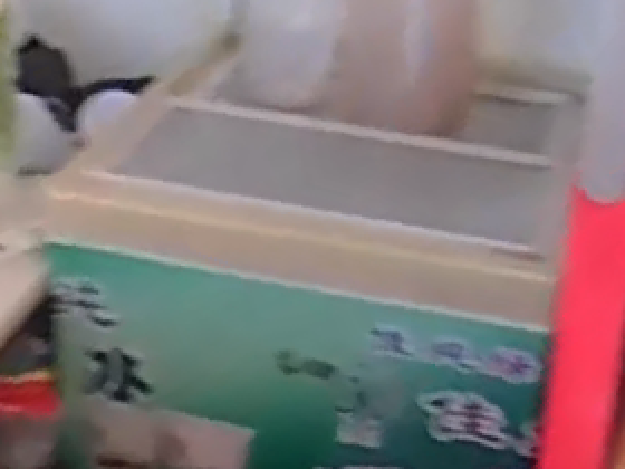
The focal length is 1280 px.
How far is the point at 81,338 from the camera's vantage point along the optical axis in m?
1.51

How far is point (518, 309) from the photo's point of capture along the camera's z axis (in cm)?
133.2

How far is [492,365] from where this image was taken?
1.39m

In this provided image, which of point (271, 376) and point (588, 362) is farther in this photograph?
point (271, 376)

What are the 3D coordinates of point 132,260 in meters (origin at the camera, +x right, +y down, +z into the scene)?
(-0.199, 0.028, 1.453)

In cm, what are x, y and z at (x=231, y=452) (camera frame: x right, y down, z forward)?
(-9.5, 25.5, 153.1)

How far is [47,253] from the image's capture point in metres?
1.48

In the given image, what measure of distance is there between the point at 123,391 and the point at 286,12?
0.55 m

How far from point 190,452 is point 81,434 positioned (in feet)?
0.45

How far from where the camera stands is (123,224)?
58.05 inches

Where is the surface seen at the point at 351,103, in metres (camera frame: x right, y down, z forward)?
(0.050, -0.167, 1.632)

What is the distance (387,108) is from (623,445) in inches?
24.36

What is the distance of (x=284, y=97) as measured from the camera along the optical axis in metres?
1.75

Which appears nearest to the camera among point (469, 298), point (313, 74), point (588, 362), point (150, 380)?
point (588, 362)

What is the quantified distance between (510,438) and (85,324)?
0.50 m

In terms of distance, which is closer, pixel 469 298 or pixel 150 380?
pixel 469 298

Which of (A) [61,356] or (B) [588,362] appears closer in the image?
(B) [588,362]

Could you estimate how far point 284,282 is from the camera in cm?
140.0

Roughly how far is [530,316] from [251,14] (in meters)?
0.66

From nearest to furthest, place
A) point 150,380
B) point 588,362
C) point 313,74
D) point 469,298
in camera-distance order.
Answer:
point 588,362, point 469,298, point 150,380, point 313,74

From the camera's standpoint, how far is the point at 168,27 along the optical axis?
2.12 m

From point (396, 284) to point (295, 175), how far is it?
325 millimetres

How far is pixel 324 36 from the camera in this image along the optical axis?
5.486 ft
